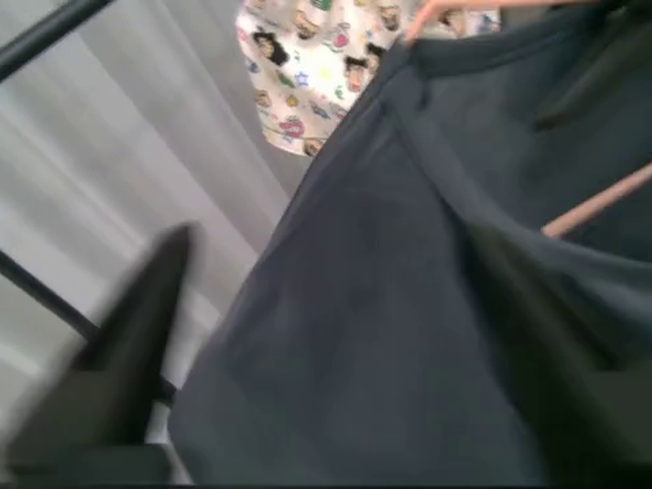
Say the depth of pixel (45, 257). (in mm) 1079 mm.
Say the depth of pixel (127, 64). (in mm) 1055 mm.
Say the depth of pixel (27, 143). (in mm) 971 mm.
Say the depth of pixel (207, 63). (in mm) 1188 mm.
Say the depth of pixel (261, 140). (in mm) 1403 mm.
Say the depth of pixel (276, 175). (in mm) 1482 mm.
